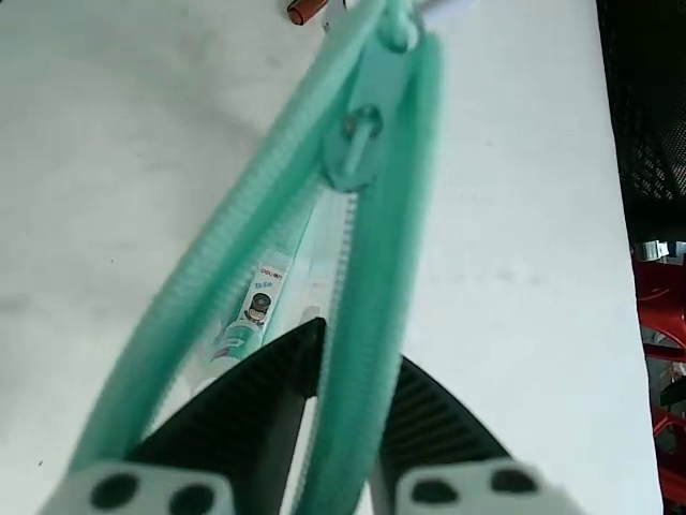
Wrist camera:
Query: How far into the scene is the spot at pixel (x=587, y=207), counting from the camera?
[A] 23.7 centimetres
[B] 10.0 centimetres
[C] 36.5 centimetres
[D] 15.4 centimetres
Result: C
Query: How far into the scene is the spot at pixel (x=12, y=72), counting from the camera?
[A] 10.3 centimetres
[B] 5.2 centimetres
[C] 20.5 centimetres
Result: C
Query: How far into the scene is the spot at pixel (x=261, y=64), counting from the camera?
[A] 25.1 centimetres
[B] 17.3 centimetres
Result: A
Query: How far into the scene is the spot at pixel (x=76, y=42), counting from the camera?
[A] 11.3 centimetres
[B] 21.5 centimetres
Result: B
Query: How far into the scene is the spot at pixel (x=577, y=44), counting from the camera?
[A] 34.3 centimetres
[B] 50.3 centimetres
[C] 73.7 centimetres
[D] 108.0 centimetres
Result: A
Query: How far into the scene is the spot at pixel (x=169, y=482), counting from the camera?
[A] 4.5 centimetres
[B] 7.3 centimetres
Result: B
